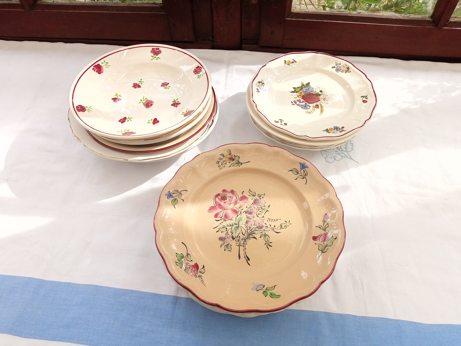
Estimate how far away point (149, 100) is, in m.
0.619
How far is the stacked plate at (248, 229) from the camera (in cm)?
49.7
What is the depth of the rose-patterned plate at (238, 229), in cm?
49.7
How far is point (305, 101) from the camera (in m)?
0.616
